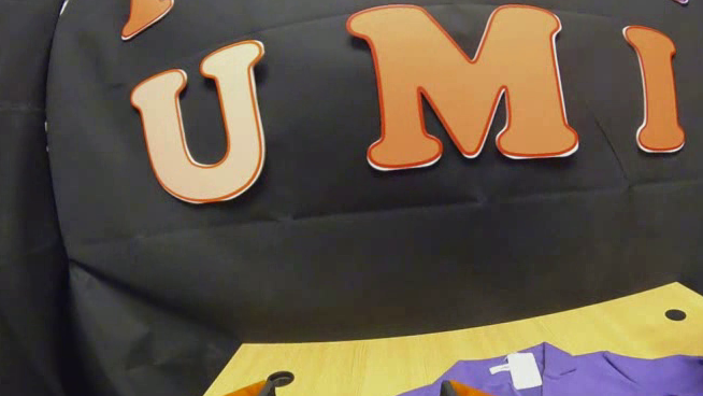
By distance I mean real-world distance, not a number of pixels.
Find the distance between the spot at (220, 70) and the spot at (407, 90).
It comes to 14.1 inches.
What's the depth of the spot at (220, 70) in this frame?
Its depth is about 23.5 inches.
If you measured straight from the spot at (592, 220) to the spot at (216, 113) with a ruler, what would you get?
Around 30.9 inches, point to point.
Which of these is closer to the viewer: the spot at (407, 90) or the spot at (171, 196)?
Pretty sure it's the spot at (407, 90).
How far does the spot at (306, 36) lie from the point of view of this shot?
Its depth is about 22.5 inches.
